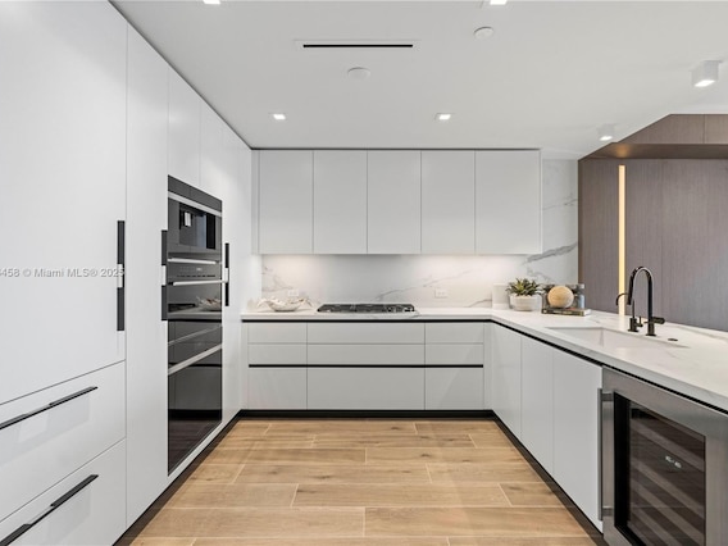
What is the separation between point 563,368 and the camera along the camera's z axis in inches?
87.4

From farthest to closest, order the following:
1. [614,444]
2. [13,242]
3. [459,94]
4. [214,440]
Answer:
[214,440]
[459,94]
[614,444]
[13,242]

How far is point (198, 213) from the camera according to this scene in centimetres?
273

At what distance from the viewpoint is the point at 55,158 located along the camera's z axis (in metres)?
1.51

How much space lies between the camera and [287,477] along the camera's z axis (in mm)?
2657

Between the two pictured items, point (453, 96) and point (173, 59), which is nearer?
point (173, 59)

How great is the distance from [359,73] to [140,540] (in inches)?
97.5

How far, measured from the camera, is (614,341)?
270cm

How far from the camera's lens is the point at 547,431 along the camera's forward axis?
2.43 m

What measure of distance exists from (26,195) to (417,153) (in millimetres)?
3107

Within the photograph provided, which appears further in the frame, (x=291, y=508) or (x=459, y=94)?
(x=459, y=94)

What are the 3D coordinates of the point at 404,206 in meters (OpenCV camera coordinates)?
(0.35, -0.58, 3.98)

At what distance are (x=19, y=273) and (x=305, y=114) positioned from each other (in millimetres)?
2162

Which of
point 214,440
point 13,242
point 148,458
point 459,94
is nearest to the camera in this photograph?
point 13,242

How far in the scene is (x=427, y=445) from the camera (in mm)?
3123

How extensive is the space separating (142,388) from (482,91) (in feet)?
7.92

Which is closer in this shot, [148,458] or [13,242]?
[13,242]

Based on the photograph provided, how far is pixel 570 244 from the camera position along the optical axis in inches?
170

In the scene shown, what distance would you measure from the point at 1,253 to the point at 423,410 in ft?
10.1

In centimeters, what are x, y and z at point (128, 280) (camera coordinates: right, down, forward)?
(-98, 3, 192)

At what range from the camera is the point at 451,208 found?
400 centimetres

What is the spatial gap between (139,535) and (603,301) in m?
3.93

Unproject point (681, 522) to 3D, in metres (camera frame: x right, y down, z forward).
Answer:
(0.98, 0.77, 1.40)
